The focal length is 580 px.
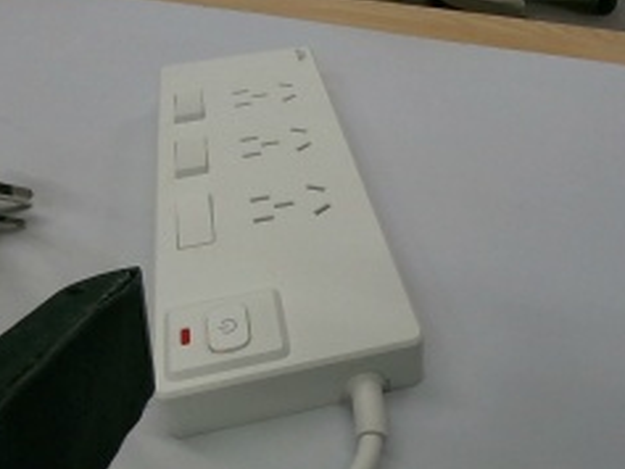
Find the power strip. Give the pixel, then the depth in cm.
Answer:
(265,238), 21.8 cm

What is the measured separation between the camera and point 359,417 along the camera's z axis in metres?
0.175

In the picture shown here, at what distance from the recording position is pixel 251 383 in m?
0.176

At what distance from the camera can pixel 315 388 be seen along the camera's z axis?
0.184m

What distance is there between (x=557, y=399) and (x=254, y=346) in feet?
0.334

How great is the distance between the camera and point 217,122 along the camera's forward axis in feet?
0.917

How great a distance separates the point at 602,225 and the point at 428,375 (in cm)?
11.1

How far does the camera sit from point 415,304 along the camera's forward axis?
21.9cm

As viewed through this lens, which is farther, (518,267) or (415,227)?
(415,227)

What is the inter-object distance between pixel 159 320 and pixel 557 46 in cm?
34.9

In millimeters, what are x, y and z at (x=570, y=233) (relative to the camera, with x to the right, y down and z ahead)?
(112, -1, 239)

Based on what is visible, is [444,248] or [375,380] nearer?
[375,380]

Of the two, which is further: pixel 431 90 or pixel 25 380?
pixel 431 90

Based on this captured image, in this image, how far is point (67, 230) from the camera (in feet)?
0.885

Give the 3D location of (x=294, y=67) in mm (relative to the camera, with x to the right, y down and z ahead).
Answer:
(-9, -90, 314)

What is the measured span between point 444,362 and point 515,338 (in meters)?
0.029

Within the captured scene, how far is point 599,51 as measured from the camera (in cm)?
39.3

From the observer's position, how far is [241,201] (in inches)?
9.23
